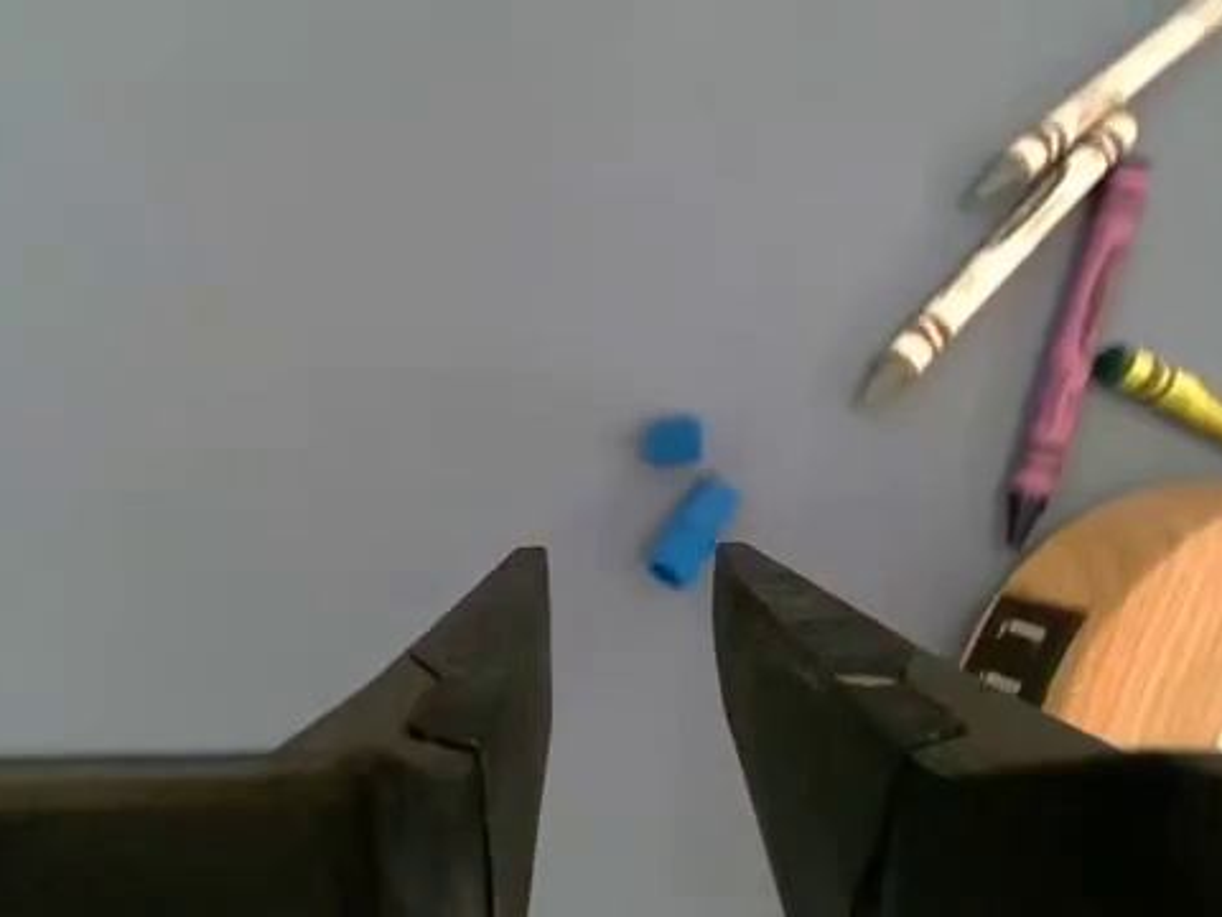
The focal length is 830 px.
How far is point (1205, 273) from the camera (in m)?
0.193
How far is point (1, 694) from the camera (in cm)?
15.7
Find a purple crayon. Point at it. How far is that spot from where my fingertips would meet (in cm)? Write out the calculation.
Where the fingertips would meet: pixel (630, 595), depth: about 10.9 cm
Purple crayon: pixel (1121, 202), depth: about 18.4 cm
Ahead = object depth - fingertip depth = 18.4 - 10.9 = 7.5 cm
Right of the fingertips: about 11.8 cm
Down from the fingertips: about -7.5 cm
Distance = sqrt(ahead^2 + right^2 + down^2) = sqrt(7.5^2 + 11.8^2 + (-7.5)^2) = 15.9 cm
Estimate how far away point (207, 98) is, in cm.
16.6
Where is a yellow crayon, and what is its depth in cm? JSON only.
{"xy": [1131, 370], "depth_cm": 18.4}
